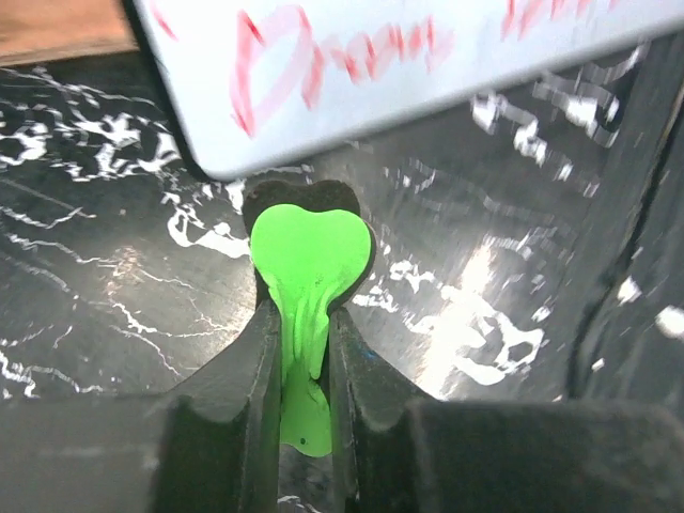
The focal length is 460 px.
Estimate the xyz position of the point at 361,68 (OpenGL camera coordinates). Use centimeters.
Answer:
(0.8, 7.7, -19.0)

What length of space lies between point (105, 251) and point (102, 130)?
78 millimetres

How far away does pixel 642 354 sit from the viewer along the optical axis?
10.42 inches

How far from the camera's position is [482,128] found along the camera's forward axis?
294 millimetres

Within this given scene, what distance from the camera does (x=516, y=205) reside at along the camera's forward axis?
281 mm

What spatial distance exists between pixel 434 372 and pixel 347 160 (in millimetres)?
132

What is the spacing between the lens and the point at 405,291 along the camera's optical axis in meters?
0.261

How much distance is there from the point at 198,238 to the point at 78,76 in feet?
0.451

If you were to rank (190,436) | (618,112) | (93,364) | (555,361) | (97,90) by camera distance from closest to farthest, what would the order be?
(190,436), (93,364), (555,361), (97,90), (618,112)

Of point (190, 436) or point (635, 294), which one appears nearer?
point (190, 436)

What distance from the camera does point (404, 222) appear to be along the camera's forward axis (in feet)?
0.894

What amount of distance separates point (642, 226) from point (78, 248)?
0.333 metres

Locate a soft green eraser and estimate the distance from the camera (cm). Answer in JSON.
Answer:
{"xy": [311, 258], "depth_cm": 12.9}

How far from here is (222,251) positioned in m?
0.259

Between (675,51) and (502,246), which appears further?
(675,51)

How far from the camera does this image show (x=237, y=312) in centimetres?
25.1

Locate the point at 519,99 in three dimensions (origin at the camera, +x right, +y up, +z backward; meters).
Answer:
(0.113, 0.100, -0.302)

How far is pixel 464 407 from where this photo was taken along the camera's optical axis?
0.034 meters
